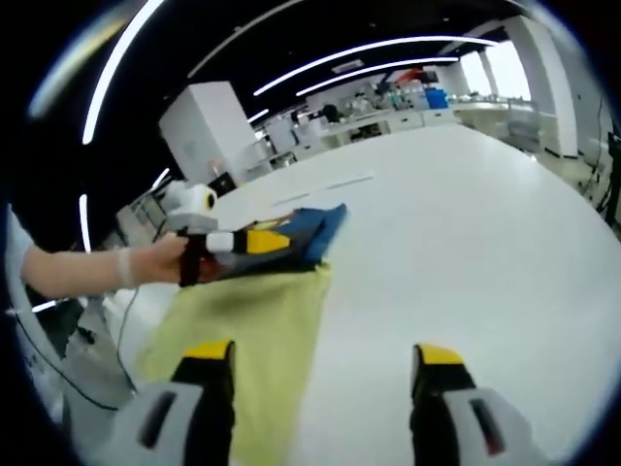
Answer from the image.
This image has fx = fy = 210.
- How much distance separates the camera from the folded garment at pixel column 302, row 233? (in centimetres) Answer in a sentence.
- The z-distance from the camera to the folded garment at pixel column 302, row 233 is 32.7 centimetres.
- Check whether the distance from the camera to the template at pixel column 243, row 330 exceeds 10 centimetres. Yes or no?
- Yes.
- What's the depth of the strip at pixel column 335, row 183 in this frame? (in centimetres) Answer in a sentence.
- Along the camera's viewing axis, the strip at pixel column 335, row 183 is 51.2 centimetres out.
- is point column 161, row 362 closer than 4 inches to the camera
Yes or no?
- No.
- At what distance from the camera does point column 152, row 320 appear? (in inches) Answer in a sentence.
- The z-distance from the camera to point column 152, row 320 is 13.4 inches.
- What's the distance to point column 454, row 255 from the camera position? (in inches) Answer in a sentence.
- From the lens, point column 454, row 255 is about 7.4 inches away.
